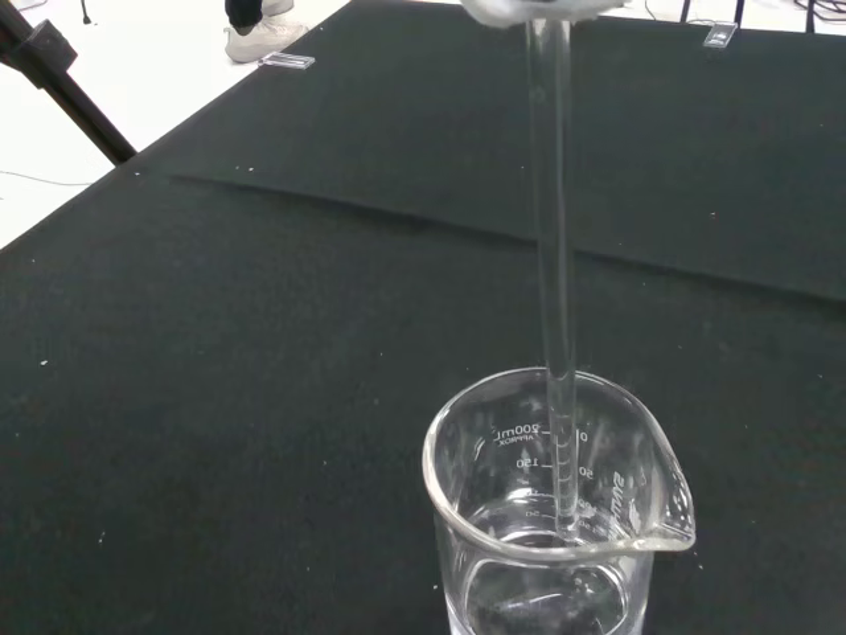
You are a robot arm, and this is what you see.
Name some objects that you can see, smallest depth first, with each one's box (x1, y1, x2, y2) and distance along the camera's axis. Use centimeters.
1. clear glass beaker: [423, 368, 695, 635], 22.4 cm
2. black tripod stand: [0, 0, 136, 164], 53.5 cm

